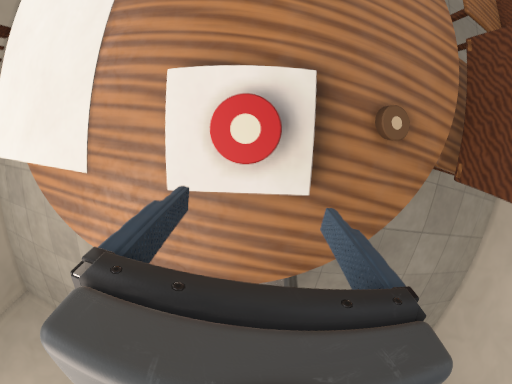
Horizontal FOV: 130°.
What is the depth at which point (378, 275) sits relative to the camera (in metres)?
0.105

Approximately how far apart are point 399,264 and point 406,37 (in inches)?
62.74

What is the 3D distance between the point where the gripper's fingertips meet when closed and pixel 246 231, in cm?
31.4

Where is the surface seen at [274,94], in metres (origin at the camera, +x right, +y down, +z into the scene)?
(0.033, -0.174, 0.376)

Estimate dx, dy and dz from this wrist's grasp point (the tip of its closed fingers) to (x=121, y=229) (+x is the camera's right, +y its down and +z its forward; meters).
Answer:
(-0.076, 0.005, -0.098)

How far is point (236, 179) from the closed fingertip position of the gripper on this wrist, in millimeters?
218

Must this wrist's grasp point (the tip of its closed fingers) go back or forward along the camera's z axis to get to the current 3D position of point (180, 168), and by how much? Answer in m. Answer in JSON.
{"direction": "forward", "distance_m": 0.205}

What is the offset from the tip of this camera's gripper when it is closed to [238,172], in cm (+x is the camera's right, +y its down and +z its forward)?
(-3.3, -5.2, 20.7)

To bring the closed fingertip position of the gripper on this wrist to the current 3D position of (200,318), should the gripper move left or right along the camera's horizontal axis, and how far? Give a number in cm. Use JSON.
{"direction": "left", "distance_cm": 1.7}

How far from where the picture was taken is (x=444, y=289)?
1545 millimetres

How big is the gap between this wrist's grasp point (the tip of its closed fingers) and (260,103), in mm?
198

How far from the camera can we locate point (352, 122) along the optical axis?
44.3cm

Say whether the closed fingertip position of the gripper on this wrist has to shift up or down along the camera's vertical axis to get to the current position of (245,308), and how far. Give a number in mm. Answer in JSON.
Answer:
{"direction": "down", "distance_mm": 20}

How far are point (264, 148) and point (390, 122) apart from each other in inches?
11.56

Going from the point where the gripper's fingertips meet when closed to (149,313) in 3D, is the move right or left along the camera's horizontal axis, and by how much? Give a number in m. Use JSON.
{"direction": "left", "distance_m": 0.031}

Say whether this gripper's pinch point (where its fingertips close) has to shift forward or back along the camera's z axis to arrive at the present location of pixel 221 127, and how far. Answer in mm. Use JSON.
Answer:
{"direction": "forward", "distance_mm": 135}

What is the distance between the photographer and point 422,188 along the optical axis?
126.7 cm

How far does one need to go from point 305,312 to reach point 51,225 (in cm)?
222.7

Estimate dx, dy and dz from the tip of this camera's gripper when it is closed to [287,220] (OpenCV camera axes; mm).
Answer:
(71, 48, 297)

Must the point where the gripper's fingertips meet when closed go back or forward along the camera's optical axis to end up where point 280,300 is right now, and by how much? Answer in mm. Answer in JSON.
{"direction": "back", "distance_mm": 139}
